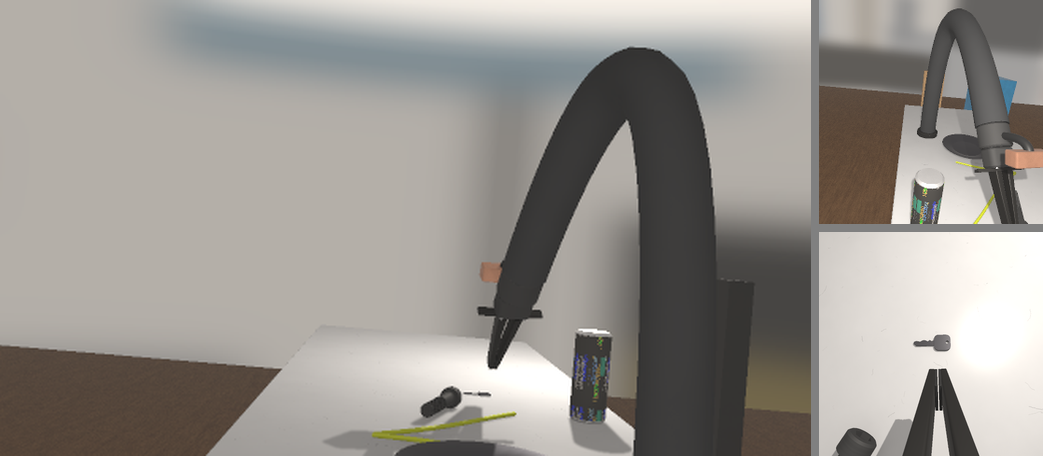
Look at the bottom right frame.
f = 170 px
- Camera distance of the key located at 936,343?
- About 20.3 centimetres.
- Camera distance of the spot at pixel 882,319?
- About 22.0 centimetres.
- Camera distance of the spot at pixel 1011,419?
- About 17.5 centimetres.
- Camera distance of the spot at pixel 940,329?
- About 21.3 centimetres.
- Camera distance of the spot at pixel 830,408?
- About 18.4 centimetres.
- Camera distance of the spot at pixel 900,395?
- About 18.7 centimetres.
